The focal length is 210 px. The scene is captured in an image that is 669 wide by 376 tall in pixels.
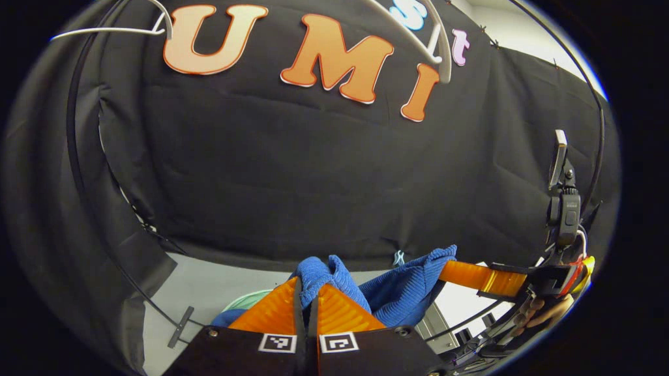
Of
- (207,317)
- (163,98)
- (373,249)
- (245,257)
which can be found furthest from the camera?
(373,249)

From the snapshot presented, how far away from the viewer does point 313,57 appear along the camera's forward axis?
51.8cm

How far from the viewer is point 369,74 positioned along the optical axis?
23.96 inches

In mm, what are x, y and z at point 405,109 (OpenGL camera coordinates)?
(284, 342, -727)

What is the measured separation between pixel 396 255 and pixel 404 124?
97.1cm

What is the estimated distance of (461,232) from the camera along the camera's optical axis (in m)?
1.269

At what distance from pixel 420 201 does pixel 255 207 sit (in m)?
0.811

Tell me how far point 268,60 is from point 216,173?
18.98 inches

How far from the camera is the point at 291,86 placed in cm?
57.3

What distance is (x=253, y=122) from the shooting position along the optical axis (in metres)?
0.606

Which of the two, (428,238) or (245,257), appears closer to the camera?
(245,257)

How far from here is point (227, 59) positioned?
0.430 m

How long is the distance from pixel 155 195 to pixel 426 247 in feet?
5.313

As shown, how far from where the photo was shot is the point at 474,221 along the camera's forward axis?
1215mm

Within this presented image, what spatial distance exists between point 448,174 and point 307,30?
941 mm

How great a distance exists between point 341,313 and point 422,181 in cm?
95.3

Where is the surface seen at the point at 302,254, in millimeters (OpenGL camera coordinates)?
(-166, -419, -1088)

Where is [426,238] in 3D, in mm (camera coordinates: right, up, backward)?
(616, -379, -1247)

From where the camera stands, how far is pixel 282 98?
58.8 cm

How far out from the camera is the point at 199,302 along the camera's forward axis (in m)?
0.697

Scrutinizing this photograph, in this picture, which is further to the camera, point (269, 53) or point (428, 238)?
point (428, 238)

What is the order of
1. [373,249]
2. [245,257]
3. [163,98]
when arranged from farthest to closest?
[373,249]
[245,257]
[163,98]

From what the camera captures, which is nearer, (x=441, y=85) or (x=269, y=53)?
(x=269, y=53)
